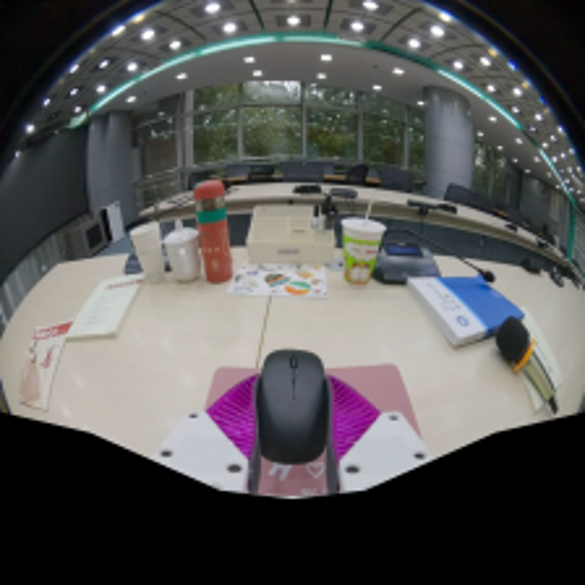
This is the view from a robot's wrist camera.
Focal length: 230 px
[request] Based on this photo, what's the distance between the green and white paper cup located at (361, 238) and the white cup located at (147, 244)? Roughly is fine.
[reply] 19 inches
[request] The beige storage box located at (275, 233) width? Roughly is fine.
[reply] 9 inches
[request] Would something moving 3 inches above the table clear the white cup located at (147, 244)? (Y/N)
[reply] N
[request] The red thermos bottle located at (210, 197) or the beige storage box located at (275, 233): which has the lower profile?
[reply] The beige storage box
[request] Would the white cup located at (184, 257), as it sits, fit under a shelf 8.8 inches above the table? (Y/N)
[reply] Y
